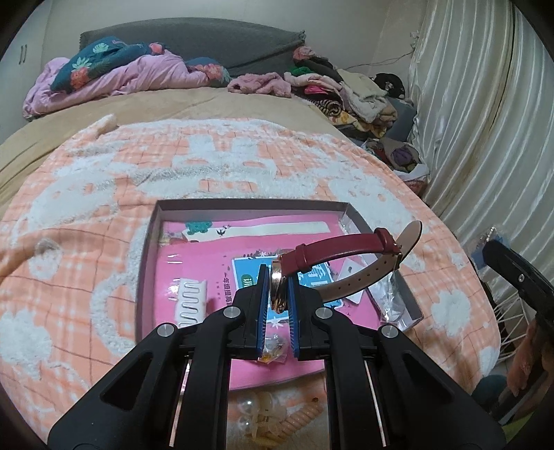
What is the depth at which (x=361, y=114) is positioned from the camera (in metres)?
1.430

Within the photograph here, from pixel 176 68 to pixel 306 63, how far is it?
1034 millimetres

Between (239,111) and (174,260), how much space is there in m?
0.739

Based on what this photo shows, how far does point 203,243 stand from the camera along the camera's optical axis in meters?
0.262

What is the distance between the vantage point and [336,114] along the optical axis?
1.430 metres

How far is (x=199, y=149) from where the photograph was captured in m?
0.454

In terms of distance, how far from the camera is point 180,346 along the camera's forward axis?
0.063m

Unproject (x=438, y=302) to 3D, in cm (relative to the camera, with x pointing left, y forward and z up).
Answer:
(-27.5, 26.4, -13.9)

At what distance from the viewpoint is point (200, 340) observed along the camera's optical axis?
61 mm

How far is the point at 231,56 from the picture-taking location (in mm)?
1391

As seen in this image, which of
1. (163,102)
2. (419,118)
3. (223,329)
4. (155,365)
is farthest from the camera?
(419,118)

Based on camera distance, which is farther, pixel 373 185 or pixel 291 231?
pixel 373 185

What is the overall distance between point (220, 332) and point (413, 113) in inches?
82.54

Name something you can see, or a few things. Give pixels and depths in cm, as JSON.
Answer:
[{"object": "shallow pink-lined tray", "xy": [249, 206], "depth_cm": 30.2}, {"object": "wristwatch", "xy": [332, 251], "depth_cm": 10.5}, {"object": "white comb-like clip", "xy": [192, 299], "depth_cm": 16.6}]

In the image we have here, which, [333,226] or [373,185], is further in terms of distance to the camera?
[373,185]

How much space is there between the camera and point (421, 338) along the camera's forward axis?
0.213 meters

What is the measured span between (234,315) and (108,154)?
502mm

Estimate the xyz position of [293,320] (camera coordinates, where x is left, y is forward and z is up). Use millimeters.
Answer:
(-7, 76, -39)
